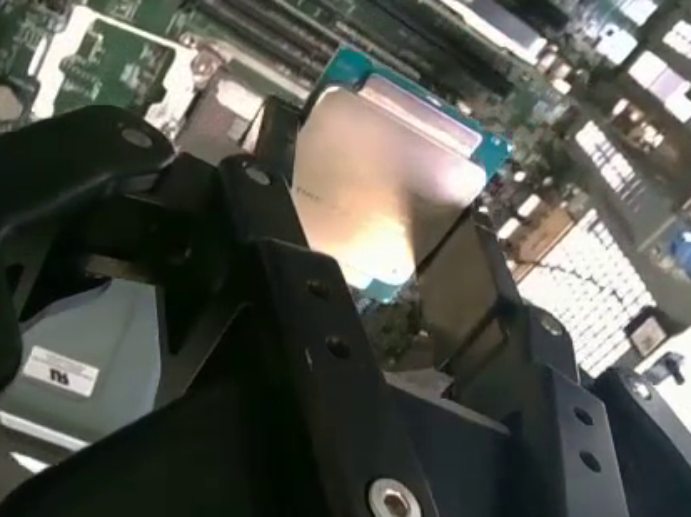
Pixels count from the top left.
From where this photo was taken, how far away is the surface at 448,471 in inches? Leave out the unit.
3.2
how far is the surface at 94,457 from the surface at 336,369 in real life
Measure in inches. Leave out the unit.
1.0
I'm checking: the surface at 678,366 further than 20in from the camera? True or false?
false
